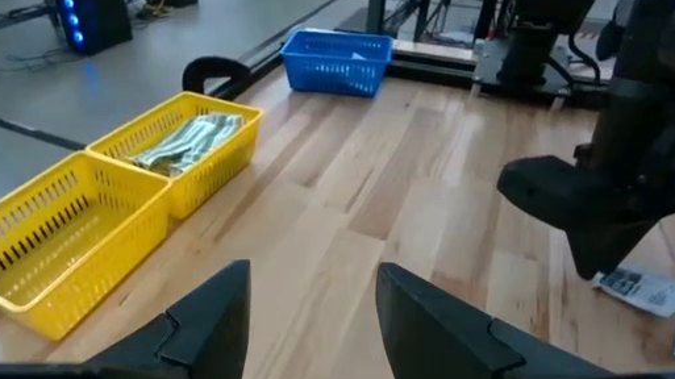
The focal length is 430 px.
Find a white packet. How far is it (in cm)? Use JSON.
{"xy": [654, 294], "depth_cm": 33.2}
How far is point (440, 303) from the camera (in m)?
0.081
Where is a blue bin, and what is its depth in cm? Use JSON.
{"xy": [336, 61], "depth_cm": 59.5}
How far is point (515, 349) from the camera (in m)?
0.064
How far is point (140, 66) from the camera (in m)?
3.092
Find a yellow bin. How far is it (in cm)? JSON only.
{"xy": [46, 250], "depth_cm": 37.3}
